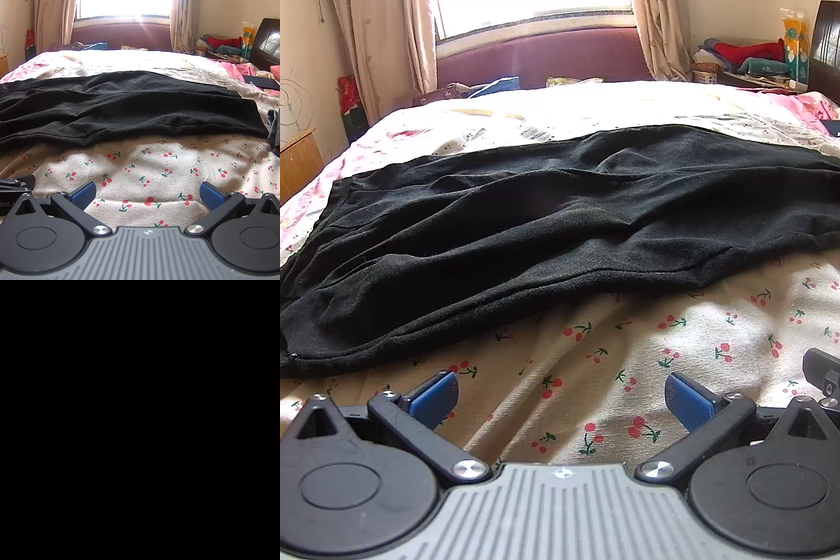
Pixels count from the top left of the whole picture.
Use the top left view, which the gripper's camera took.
**So how far is the dark tablet at (262,82) from the cherry-print bedsheet at (167,163)?**
79.9 cm.

**Distance of point (173,42) from the lens?**
175.3 cm.

**Estimate how far from the lens the dark tablet at (262,82) is.**
61.5 cm.

**Between point (62,111) and point (273,83), how far is it?**
96.8 cm.

**Depth to point (84,47), please.**
162.8 cm.

